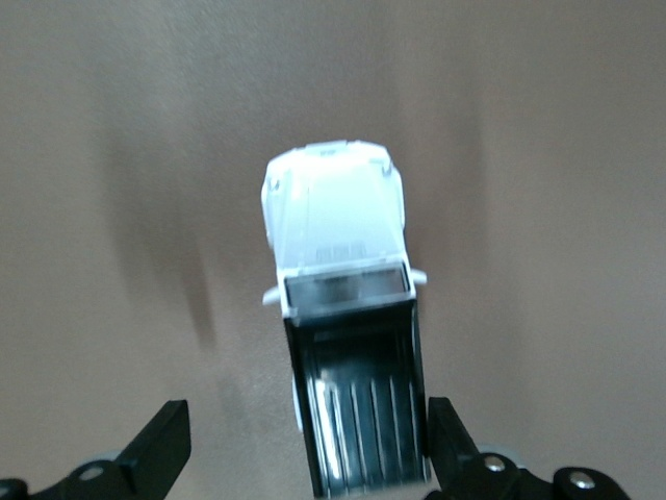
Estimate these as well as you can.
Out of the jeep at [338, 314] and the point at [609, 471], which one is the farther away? The point at [609, 471].
